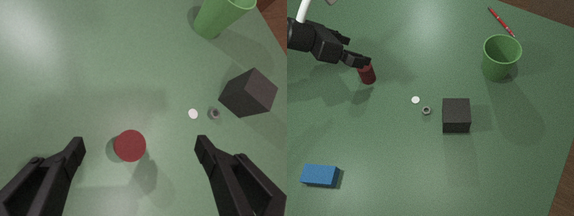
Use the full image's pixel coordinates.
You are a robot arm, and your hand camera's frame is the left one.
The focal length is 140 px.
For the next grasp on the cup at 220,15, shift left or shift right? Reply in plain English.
With the gripper as reference, the cup at 220,15 sits to the right.

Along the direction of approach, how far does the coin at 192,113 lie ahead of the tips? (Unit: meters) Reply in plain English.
The approach-axis offset between the TCP and the coin at 192,113 is 0.131 meters.

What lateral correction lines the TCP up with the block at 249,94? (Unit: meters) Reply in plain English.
The left-right offset of the block at 249,94 with respect to the end effector is 0.183 meters right.

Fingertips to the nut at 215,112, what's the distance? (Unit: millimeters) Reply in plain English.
The separation between the fingertips and the nut at 215,112 measures 210 millimeters.

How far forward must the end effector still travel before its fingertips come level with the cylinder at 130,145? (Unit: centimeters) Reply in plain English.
The remaining forward travel before the fingers are even with the cylinder at 130,145 is 3.3 centimeters.

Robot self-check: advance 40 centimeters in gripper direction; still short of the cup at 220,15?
No.

